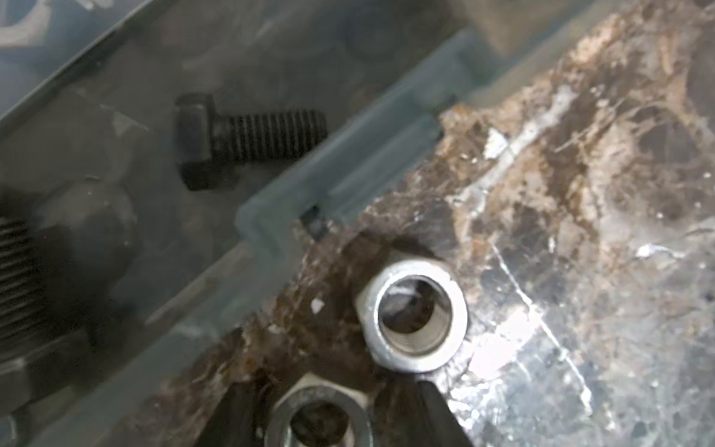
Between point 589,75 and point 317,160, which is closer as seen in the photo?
point 317,160

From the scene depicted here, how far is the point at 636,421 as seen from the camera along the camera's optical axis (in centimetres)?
11.2

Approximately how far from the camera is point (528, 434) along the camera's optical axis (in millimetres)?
110

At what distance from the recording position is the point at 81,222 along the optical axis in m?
0.095

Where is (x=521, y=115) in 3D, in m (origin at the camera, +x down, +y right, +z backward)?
(-0.026, 0.042, -0.105)

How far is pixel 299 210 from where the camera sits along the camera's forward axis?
5.3 centimetres

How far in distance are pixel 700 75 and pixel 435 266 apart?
3.42 inches

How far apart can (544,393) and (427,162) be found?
6.1 centimetres

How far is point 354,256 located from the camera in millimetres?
103

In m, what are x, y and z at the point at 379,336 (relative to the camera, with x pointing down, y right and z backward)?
(0.022, 0.004, -0.091)

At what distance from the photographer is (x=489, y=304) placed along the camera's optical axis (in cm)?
10.7

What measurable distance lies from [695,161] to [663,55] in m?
0.027

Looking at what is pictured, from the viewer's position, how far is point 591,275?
0.357 ft

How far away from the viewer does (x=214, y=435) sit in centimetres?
7.9

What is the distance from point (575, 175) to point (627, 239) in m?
0.020

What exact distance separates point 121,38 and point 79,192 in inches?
1.46

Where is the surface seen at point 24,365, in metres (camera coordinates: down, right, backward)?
(0.024, -0.061, -0.074)

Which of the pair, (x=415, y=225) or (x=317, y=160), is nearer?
(x=317, y=160)

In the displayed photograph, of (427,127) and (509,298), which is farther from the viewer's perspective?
(509,298)

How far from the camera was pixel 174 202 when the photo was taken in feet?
0.319

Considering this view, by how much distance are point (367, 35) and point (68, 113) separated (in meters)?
0.076
